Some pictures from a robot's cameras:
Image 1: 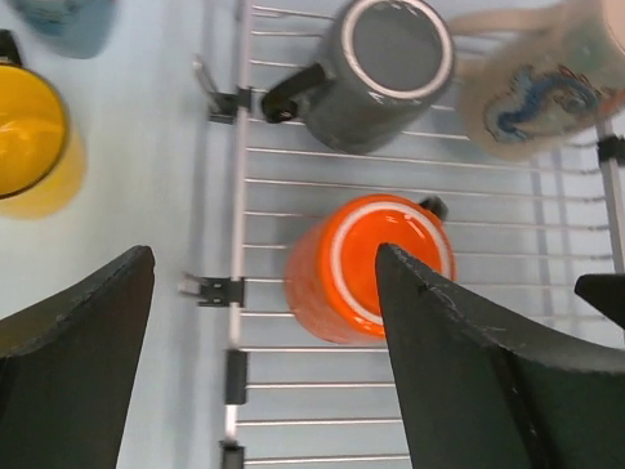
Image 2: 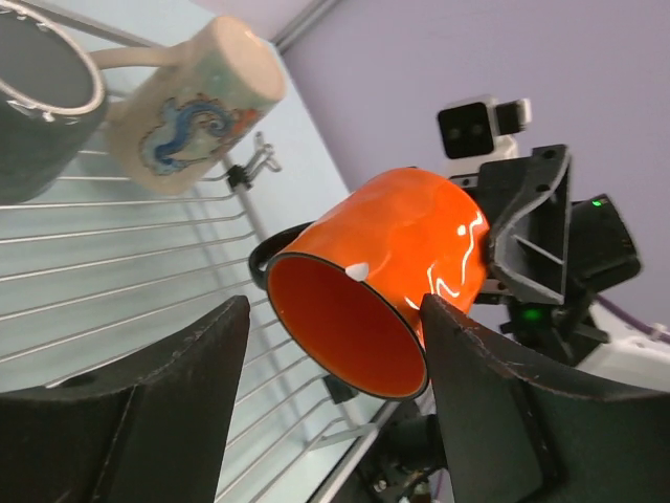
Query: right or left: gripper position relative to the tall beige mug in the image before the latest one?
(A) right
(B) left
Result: B
